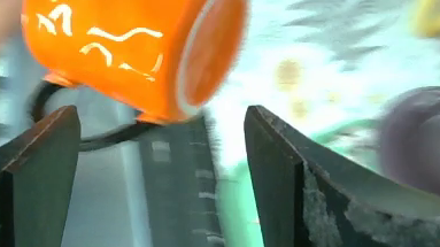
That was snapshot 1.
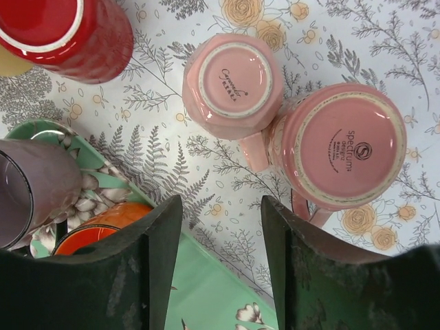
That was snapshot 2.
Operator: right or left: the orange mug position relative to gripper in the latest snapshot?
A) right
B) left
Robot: B)
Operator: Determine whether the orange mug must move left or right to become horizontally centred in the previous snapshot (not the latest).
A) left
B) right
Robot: B)
